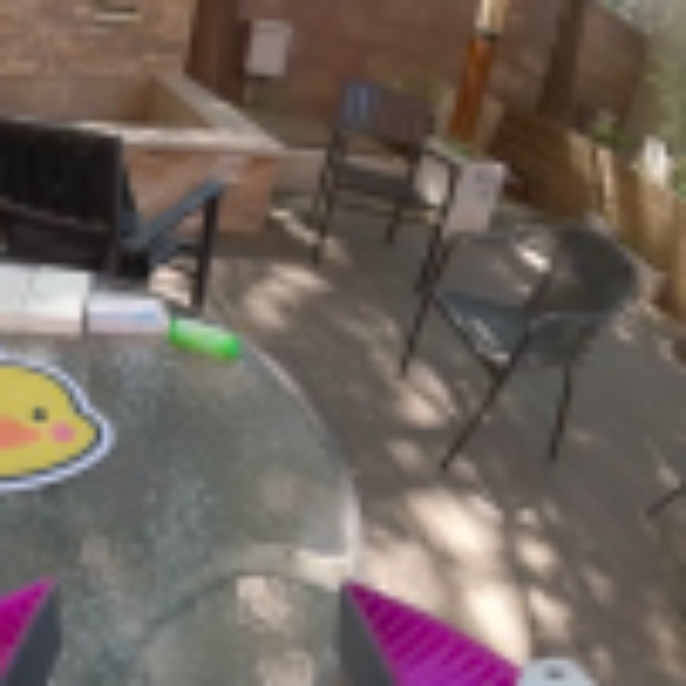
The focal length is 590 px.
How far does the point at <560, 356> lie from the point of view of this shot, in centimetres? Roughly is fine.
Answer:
187 cm
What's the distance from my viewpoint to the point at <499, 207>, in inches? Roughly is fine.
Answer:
193 in
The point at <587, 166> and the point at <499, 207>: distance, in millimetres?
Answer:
947 mm
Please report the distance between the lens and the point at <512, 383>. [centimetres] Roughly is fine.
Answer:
245 cm
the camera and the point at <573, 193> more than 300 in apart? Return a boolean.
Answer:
False
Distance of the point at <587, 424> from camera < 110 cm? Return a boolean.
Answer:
False
